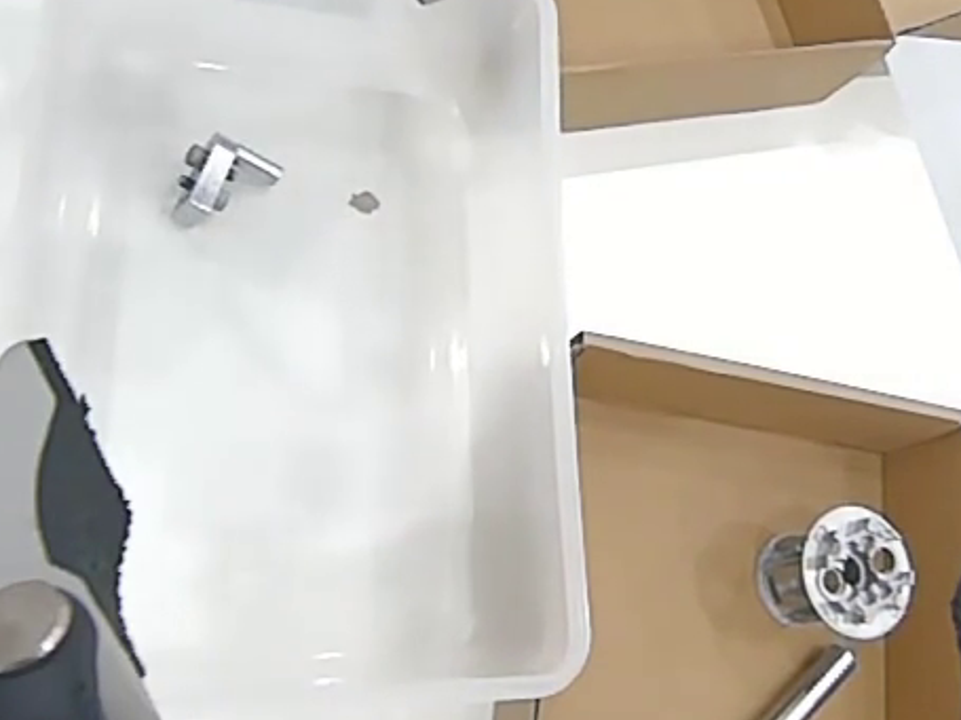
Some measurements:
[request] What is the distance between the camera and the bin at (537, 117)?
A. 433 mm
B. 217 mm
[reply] A
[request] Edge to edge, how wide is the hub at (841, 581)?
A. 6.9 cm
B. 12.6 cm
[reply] A
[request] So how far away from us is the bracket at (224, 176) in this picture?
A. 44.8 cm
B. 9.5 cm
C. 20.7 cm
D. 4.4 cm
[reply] A
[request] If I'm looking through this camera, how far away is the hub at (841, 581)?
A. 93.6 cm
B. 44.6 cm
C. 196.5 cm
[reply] B
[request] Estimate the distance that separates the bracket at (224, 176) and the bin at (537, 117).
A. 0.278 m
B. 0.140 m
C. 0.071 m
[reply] B
